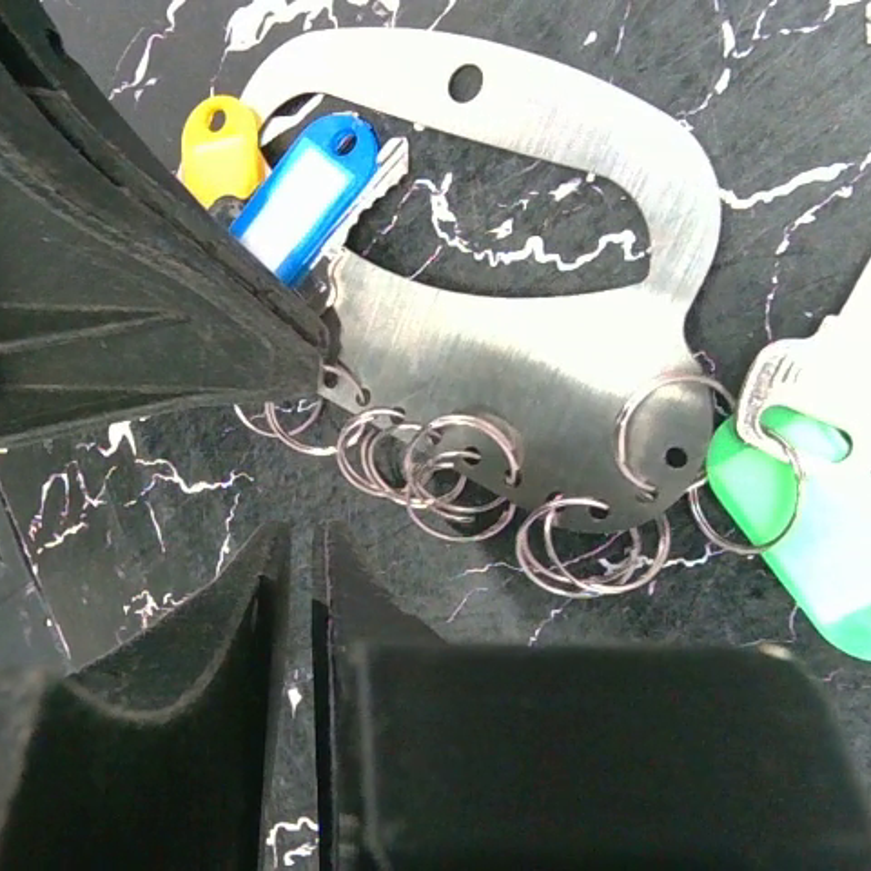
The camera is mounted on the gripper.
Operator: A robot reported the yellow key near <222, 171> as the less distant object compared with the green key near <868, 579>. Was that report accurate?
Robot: No.
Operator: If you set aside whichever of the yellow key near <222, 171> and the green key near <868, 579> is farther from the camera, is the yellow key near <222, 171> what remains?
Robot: No.
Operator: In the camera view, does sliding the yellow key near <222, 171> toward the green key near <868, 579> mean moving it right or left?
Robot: Right.
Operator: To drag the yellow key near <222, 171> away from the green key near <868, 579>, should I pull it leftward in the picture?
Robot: Yes.
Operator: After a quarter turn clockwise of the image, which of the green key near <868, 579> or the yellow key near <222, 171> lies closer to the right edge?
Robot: The yellow key.
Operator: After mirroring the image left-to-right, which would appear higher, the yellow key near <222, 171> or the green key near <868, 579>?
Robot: The yellow key.
